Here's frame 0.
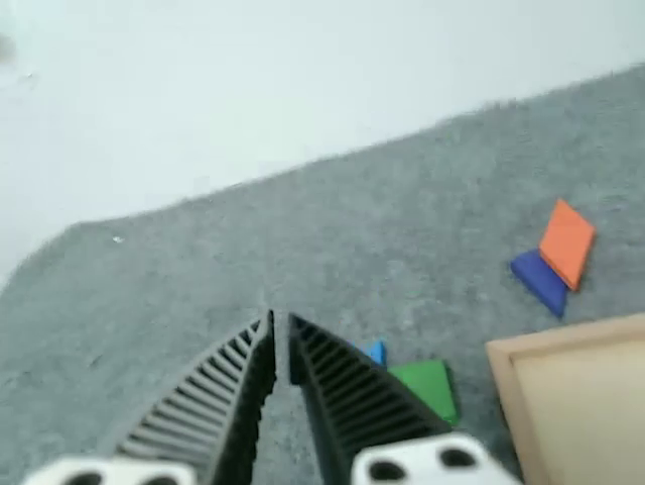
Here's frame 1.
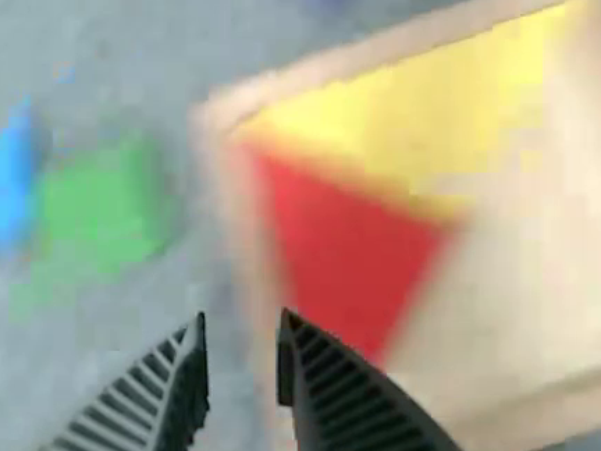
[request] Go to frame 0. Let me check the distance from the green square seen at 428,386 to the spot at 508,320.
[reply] 7.0 cm
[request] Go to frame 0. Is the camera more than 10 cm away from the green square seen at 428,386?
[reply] yes
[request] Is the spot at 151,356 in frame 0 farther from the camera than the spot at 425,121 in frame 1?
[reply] yes
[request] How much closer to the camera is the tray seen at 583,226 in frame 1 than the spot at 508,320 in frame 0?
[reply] 11.4 cm
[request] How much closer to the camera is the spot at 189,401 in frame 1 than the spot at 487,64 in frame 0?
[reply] 33.8 cm
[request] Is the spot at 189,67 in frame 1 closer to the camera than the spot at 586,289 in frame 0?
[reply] yes
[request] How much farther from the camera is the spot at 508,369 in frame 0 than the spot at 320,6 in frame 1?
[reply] 6.3 cm
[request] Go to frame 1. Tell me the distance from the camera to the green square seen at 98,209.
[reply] 16.7 cm
